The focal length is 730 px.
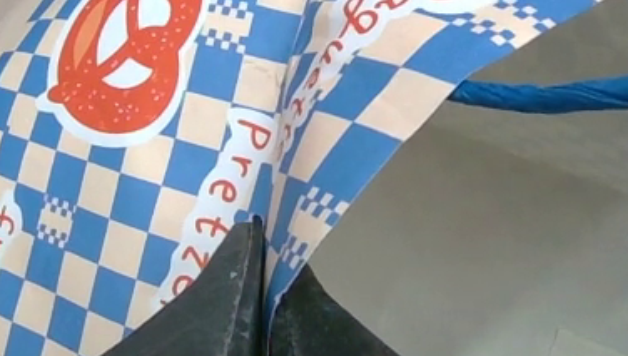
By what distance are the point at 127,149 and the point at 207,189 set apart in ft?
0.078

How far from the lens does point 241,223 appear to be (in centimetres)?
14.8

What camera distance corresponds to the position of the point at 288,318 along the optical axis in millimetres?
98

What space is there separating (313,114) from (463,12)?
31 mm

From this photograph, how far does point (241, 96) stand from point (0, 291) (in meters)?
0.078

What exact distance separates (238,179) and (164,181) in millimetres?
18

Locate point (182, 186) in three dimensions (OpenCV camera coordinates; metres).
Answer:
(-0.029, 0.002, 0.159)

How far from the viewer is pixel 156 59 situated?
16.8 cm

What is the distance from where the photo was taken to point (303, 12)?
0.511 ft

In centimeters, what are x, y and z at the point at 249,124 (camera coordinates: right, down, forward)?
(-1.4, -1.2, 15.7)

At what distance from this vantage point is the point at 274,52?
158 mm

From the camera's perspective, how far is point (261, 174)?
15.4cm

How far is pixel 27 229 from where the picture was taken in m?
0.173

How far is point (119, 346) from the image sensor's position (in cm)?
8.7

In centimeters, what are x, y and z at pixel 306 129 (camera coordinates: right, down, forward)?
(-0.1, -0.8, 12.2)

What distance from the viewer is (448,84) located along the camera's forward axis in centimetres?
11.5
